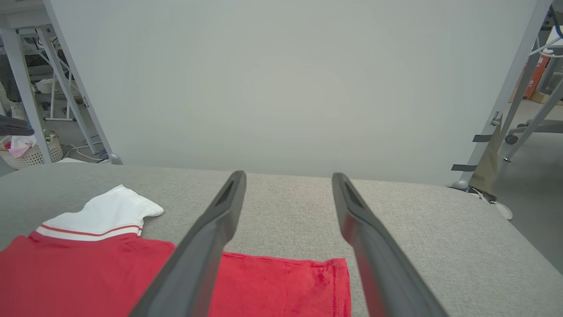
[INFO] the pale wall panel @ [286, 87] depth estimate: 570 millimeters
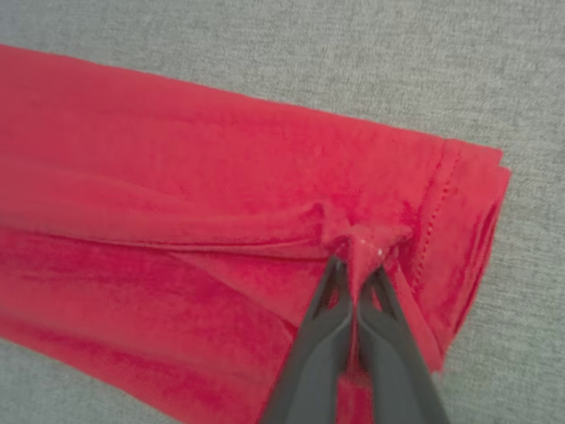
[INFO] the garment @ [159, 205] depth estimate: 146 millimeters
